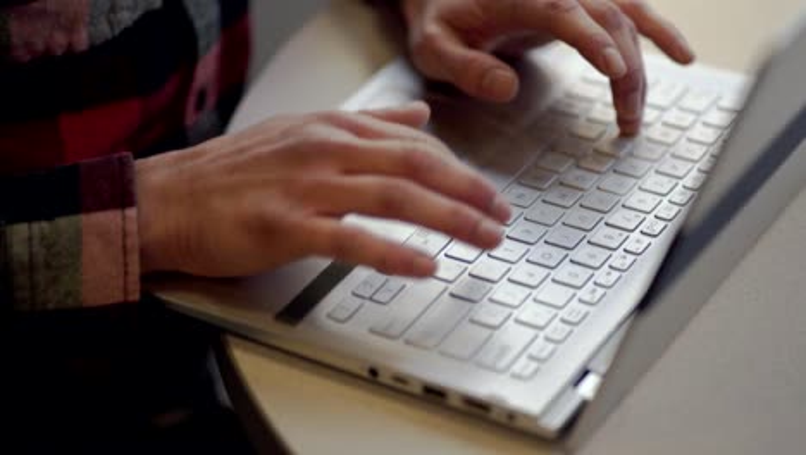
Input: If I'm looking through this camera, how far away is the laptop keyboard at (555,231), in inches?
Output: 38.2 in
